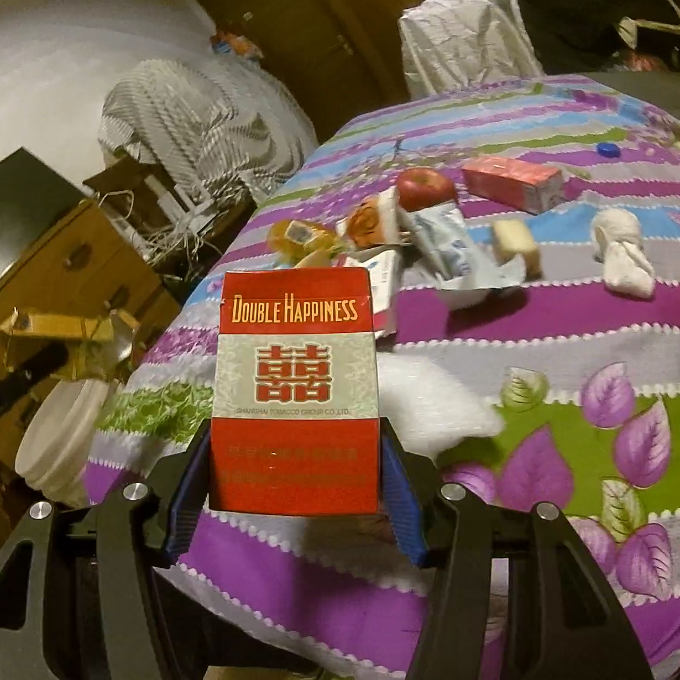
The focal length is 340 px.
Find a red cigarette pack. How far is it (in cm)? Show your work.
Pixel: (293, 446)
Endpoints: (215, 391), (377, 391)
Span in the image = 377 - 215 = 162 px
Physical span: about 5.3 cm
Distance = focal length * physical span / span in the image = 340 * 5.3 / 162 = 11.1 cm
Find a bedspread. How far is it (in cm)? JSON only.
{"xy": [582, 399], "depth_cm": 13.0}
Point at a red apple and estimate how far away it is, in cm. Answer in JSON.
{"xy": [419, 187], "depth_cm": 31.5}
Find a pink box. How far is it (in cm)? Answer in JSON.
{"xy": [521, 184], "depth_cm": 26.8}
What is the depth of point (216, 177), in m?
1.371
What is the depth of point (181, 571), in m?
0.192
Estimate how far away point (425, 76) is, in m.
1.113
